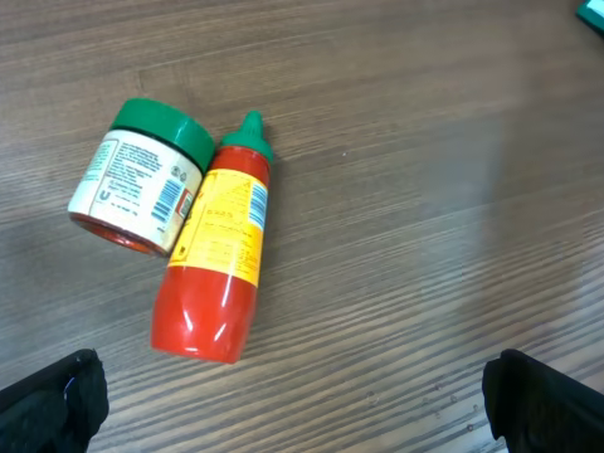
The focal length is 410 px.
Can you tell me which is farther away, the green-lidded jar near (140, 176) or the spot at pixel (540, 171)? the spot at pixel (540, 171)
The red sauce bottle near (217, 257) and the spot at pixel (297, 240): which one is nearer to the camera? the red sauce bottle near (217, 257)
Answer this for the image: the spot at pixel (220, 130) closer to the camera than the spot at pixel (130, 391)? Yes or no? no
